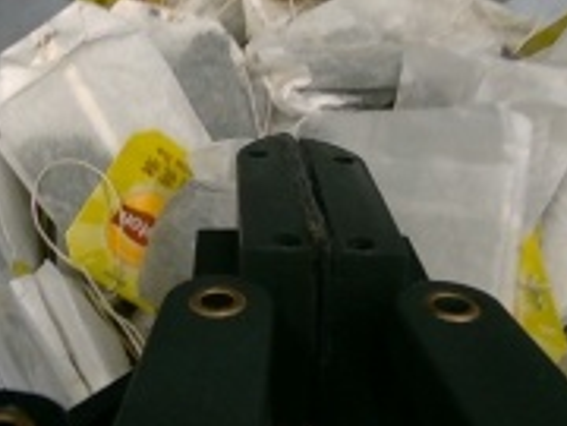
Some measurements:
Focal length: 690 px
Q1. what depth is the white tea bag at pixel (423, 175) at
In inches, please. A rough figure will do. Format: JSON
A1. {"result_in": 5}

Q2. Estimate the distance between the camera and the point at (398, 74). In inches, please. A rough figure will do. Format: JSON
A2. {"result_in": 6}

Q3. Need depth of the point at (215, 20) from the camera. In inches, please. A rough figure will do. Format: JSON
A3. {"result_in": 7}

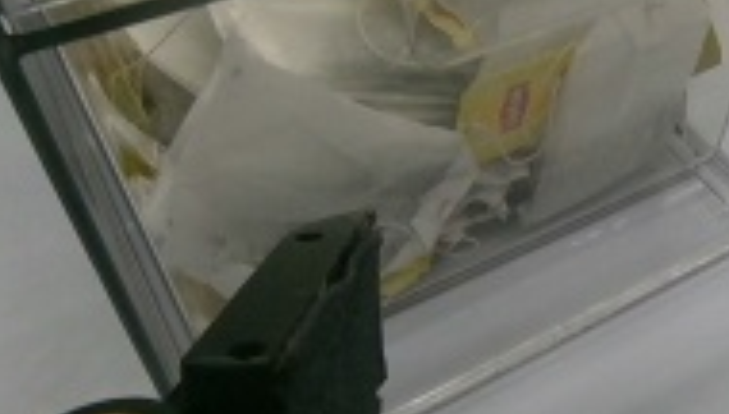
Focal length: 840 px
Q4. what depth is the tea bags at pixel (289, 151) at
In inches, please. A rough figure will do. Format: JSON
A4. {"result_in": 6}

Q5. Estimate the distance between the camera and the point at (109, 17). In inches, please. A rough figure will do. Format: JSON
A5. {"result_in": 4}

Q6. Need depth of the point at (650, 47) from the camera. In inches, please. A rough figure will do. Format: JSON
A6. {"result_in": 7}

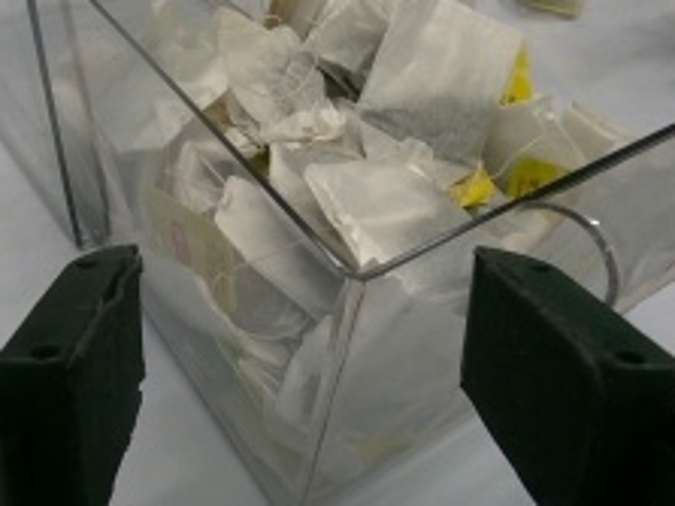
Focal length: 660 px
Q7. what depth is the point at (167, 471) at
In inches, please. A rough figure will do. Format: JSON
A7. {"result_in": 7}

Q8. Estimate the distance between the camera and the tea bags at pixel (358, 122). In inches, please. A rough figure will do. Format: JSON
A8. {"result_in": 8}

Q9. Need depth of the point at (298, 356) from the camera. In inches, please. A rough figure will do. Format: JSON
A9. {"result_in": 5}

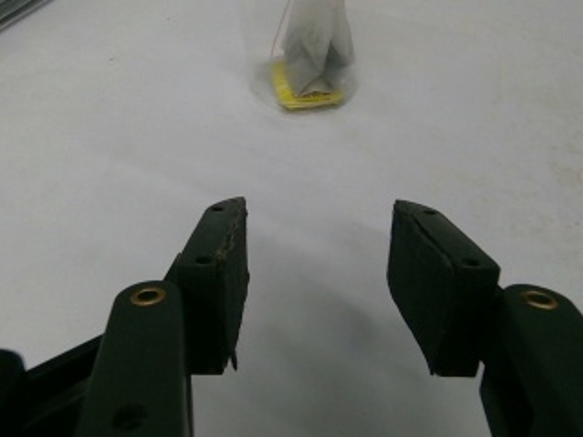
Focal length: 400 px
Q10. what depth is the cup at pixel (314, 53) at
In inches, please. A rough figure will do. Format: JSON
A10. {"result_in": 6}

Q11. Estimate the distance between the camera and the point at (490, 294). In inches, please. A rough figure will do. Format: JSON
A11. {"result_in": 3}

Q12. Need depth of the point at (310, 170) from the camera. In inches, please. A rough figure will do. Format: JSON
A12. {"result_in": 6}

